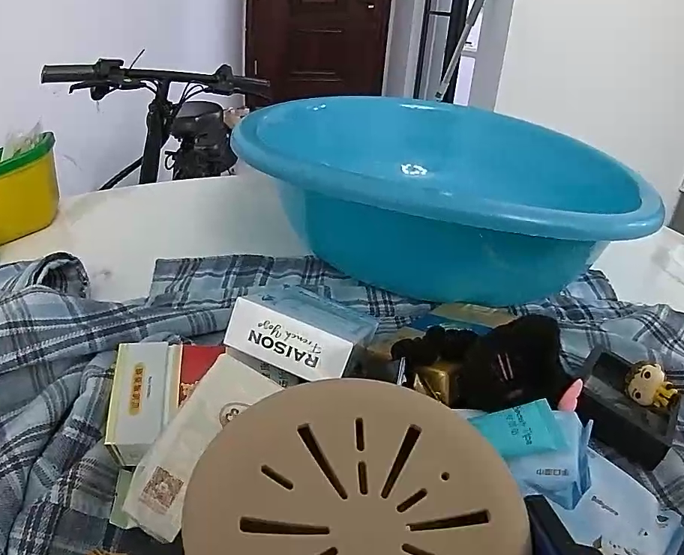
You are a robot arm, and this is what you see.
Input: Depth ordering question: the glossy blue plastic basin at x=448, y=204 in front of the round tan disc at x=355, y=546 relative to the camera?
A) No B) Yes
Output: A
Input: Depth ordering question: pixel x=579, y=340 in front of pixel x=193, y=367 relative to the camera?
A) No B) Yes
Output: A
Input: Depth ordering question: pixel x=75, y=461 in front of pixel x=319, y=386 relative to the camera?
A) No B) Yes
Output: A
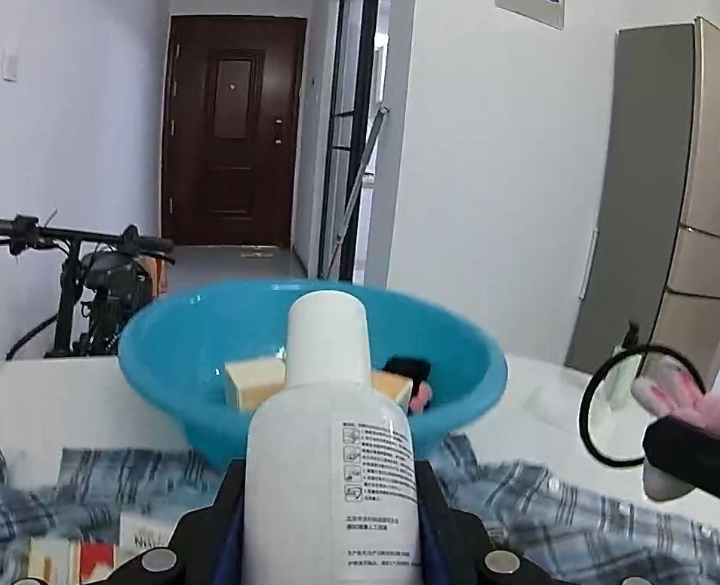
Input: Depth ordering question: the white bottle at x=331, y=493 in front of pixel x=663, y=189 relative to the camera?
A) Yes B) No
Output: A
Input: Depth ordering question: the blue basin at x=211, y=346 in front of the bicycle at x=67, y=266 relative to the camera?
A) Yes B) No
Output: A
Input: Depth ordering question: pixel x=431, y=189 in front of pixel x=254, y=346 relative to the camera?
A) No B) Yes
Output: A
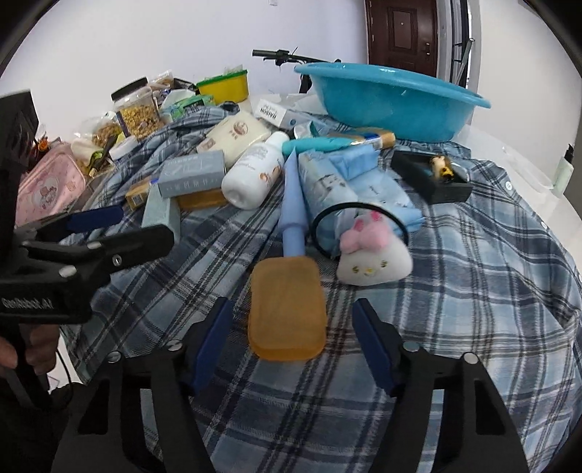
Input: Depth ordering question: pixel x=255, y=274 in front of the blue basin at x=393, y=98 relative to the camera?
A) Yes B) No
Output: A
Input: Depth ordering question: the plush toy at x=371, y=255 in front of the white bottle at x=255, y=171 relative to the camera?
A) No B) Yes
Output: B
Input: Depth ordering question: pixel x=307, y=100 in front of the plaid cloth at x=473, y=291 relative to the camera?
A) No B) Yes
Output: A
